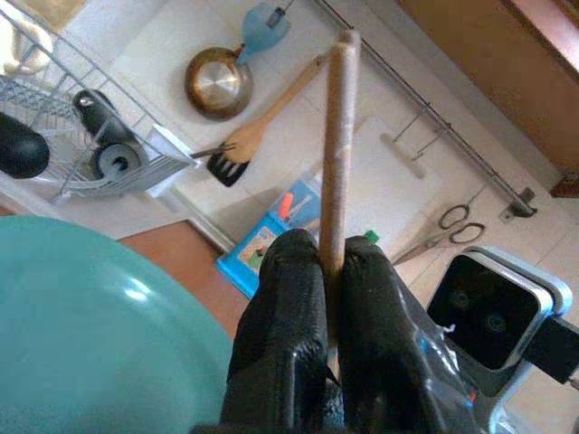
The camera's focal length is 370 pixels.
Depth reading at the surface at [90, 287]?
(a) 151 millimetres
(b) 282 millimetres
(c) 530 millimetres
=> (b) 282 millimetres
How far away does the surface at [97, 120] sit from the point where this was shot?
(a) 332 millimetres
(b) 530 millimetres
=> (b) 530 millimetres
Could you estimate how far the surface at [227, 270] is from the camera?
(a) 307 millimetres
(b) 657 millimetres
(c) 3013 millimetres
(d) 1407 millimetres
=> (b) 657 millimetres
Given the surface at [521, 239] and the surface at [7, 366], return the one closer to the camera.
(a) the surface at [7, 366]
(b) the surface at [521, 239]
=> (a) the surface at [7, 366]
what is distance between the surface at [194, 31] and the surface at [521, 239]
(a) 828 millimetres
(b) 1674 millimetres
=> (a) 828 millimetres
